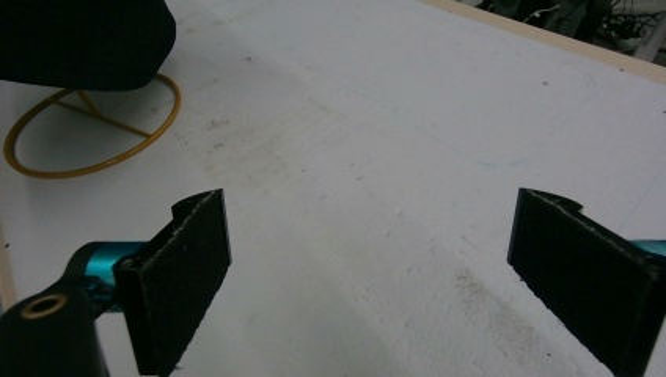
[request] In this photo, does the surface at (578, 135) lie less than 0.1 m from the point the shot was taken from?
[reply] no
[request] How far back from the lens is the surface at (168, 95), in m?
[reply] approximately 0.352 m
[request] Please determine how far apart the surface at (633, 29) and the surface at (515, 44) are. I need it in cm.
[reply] approximately 172.6 cm
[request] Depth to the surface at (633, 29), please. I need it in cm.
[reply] approximately 153.0 cm
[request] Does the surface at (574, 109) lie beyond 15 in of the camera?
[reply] no
